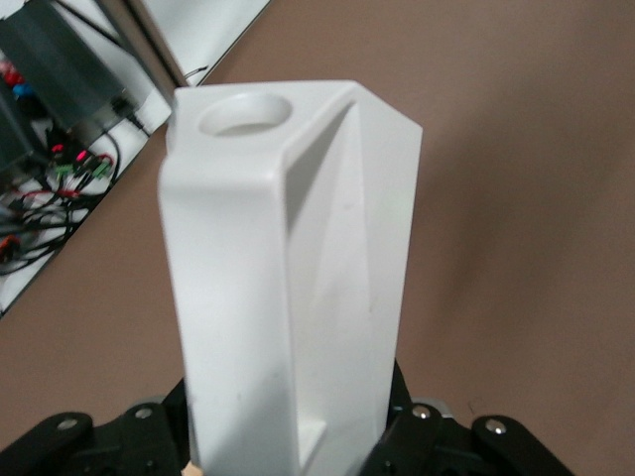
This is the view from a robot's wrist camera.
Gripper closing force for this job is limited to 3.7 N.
What depth would a depth sensor at the camera report for point x=586, y=444? -> 58.0 cm
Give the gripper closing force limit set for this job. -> 3.7 N
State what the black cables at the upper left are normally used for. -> They carry power or signals between electronic devices.
I'm trying to tell which is farther from the camera, point x=615, y=185 or the point seen at x=288, y=288. -> point x=615, y=185
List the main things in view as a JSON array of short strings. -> ["white block-like object with a round hole", "black gripper fingers", "brown surface", "dark electronics boxes", "tangled cables", "red indicator lights"]
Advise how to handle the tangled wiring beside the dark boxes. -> Avoid snagging or pulling it.
